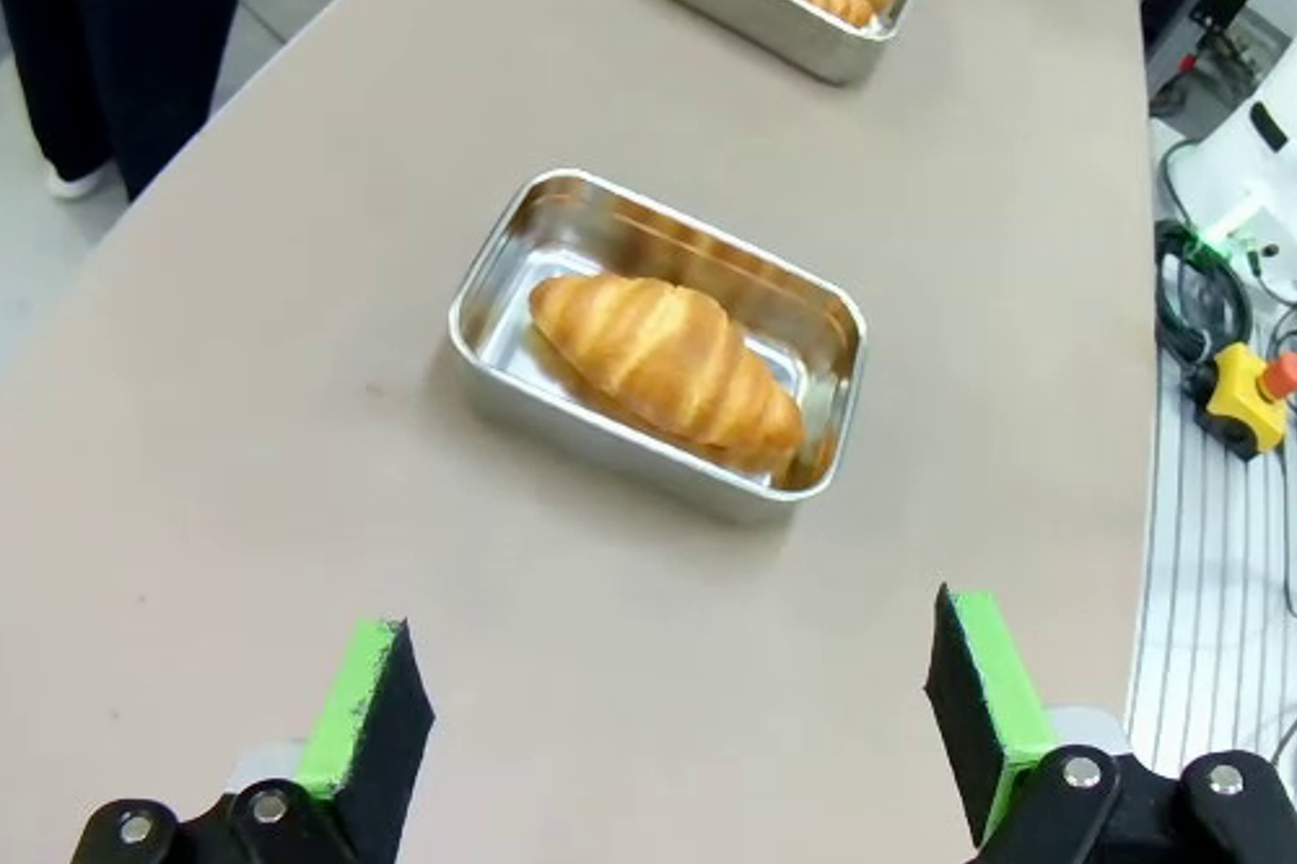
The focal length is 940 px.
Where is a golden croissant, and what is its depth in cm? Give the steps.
Pixel: (652, 346)
Endpoints: (540, 283), (803, 431)
Apparent size = sqrt((803 - 540)**2 + (431 - 283)**2) = 302 px
True size ~ 14.9 cm
Distance from the camera = focal length * true size / apparent size = 940 * 14.9 / 302 = 46.4 cm
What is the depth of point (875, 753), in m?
0.407
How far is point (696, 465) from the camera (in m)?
0.404
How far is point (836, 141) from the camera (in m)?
0.618
